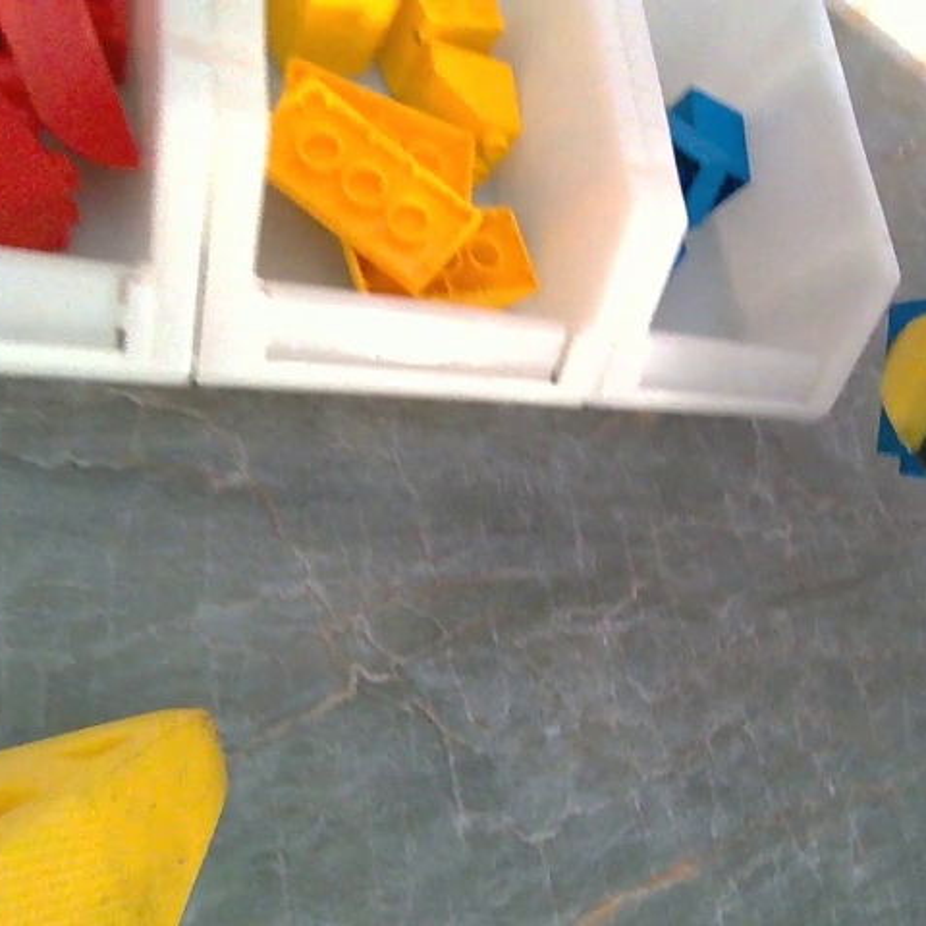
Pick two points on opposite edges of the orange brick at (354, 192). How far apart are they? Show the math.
Real size: about 3.3 cm
Edge pixels: (328, 226), (396, 142)
Size in pixels = sqrt((396 - 328)^2 + (226 - 142)^2) = 108 px
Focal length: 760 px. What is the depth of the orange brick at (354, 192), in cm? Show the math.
Distance from the camera = focal length * real size / size in pixels = 760 * 3.3 / 108 = 23.2 cm
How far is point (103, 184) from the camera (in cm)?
21.2
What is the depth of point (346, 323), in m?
0.20
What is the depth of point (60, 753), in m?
0.08
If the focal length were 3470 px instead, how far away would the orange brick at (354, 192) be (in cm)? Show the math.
Distance from the camera = focal length * real size / size in pixels = 3470 * 3.3 / 108 = 106.0 cm
